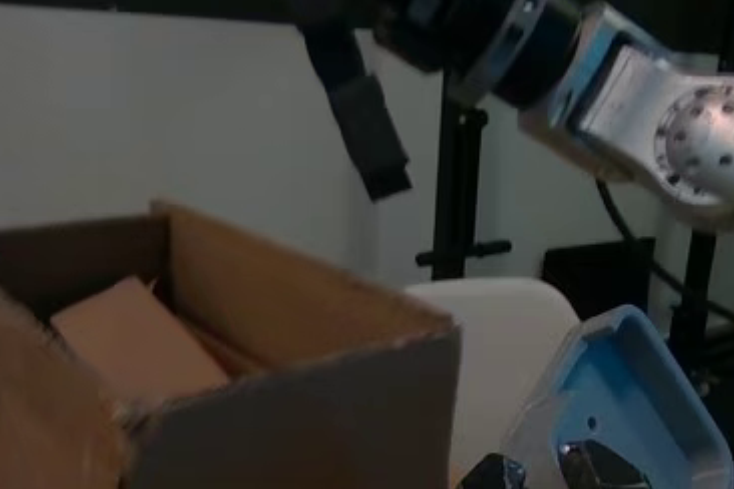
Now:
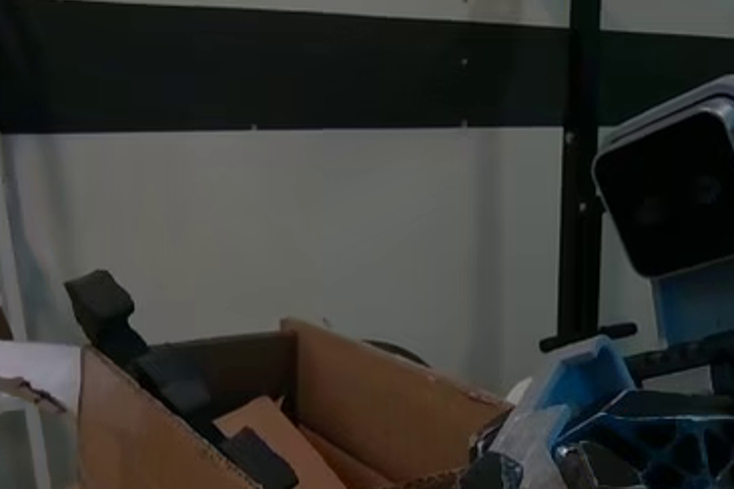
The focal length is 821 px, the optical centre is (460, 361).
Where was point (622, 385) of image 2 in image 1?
moved
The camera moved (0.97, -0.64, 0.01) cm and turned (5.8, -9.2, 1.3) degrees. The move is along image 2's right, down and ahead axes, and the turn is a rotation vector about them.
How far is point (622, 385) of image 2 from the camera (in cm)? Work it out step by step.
Same point in image 1: it moved, so can't triangulate
Depth ≈ 18.6 cm
